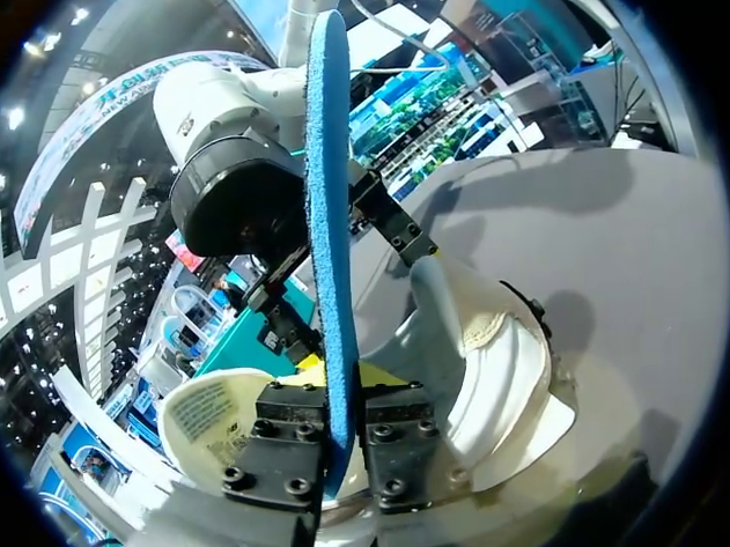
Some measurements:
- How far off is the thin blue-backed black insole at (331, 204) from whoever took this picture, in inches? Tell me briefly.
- The depth of the thin blue-backed black insole at (331, 204) is 2.3 in.
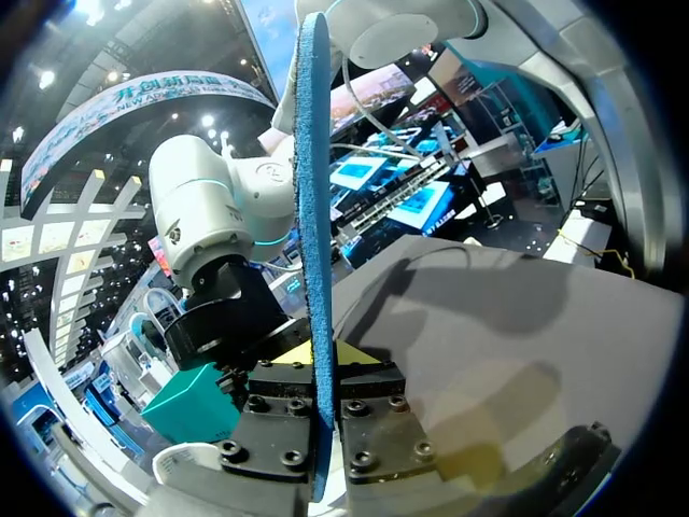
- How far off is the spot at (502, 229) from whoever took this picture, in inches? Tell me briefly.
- The depth of the spot at (502, 229) is 67.3 in.
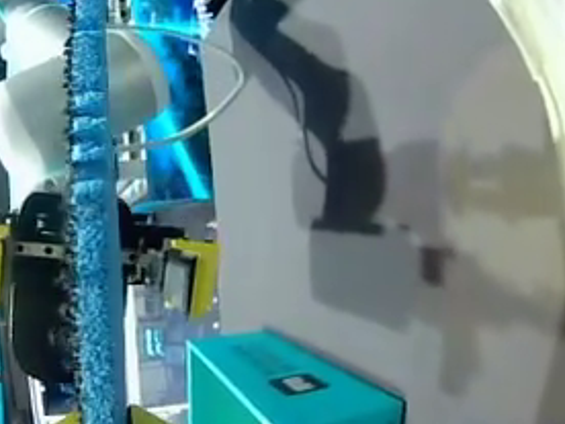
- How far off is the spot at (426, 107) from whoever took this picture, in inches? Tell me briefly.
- The depth of the spot at (426, 107) is 14.7 in.
